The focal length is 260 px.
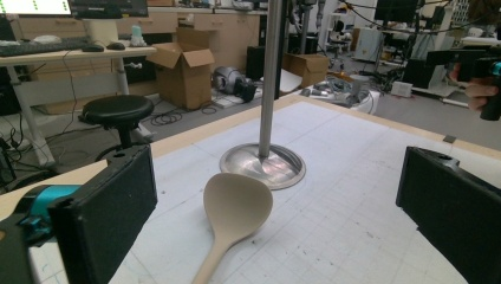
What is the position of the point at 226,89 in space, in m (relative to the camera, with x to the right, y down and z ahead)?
(-0.257, -0.554, 2.700)

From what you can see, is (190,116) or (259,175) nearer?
(259,175)

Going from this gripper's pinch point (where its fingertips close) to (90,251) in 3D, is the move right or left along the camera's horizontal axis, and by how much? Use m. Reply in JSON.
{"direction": "left", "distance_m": 0.043}

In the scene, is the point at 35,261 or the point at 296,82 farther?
the point at 296,82

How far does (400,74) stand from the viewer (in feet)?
11.132

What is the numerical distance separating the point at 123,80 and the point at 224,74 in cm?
107.8

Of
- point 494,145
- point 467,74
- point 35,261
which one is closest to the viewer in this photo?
point 35,261

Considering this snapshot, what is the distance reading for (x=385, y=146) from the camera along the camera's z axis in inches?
20.99

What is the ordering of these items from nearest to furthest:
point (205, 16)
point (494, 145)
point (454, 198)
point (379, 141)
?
point (454, 198) → point (379, 141) → point (494, 145) → point (205, 16)

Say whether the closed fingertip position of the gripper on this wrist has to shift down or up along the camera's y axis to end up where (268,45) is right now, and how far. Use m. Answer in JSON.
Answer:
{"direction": "up", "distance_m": 0.144}

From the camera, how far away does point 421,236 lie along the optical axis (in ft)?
1.048

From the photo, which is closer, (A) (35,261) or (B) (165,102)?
(A) (35,261)

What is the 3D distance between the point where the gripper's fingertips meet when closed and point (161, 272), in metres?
0.218

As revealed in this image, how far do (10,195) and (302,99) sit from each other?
0.697 m

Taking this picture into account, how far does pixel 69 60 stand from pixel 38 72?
75.6cm

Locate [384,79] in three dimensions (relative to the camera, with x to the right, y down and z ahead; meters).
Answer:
(1.833, -0.868, 3.495)

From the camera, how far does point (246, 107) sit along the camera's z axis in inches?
98.90

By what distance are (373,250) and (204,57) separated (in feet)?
7.234

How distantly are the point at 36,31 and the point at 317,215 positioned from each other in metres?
2.451

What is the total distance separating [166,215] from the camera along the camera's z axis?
331mm

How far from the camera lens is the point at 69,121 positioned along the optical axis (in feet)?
6.860

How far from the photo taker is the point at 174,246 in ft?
0.951

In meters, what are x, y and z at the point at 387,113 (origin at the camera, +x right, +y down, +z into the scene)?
(1.364, -0.292, 2.558)

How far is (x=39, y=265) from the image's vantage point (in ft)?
0.855

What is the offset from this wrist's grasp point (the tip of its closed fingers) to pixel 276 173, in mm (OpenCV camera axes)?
(33, 43, 307)

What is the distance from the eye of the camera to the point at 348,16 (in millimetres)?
4014

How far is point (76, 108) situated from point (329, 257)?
8.215 ft
